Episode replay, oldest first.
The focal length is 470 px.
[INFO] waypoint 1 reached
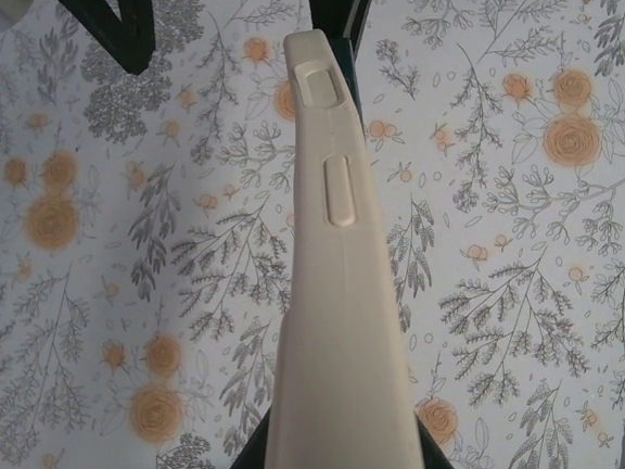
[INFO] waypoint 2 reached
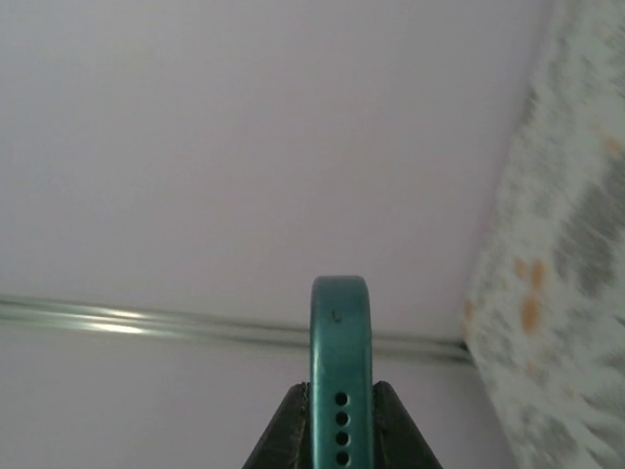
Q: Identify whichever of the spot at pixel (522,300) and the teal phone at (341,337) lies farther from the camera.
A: the spot at pixel (522,300)
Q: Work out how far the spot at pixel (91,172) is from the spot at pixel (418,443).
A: approximately 579 mm
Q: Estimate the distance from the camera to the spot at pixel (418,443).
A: approximately 65 mm
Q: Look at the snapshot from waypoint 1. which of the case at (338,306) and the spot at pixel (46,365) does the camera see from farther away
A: the spot at pixel (46,365)
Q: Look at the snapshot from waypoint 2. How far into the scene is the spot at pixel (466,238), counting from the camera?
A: approximately 597 mm
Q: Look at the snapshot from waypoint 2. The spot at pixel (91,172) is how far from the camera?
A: approximately 564 mm
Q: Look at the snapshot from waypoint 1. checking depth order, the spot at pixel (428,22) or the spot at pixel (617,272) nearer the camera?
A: the spot at pixel (617,272)
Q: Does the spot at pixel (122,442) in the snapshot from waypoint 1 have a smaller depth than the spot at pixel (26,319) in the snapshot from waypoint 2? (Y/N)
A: Y
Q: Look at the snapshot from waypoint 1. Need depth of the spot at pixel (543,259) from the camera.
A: approximately 321 mm
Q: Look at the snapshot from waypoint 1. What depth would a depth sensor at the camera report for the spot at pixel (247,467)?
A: approximately 60 mm
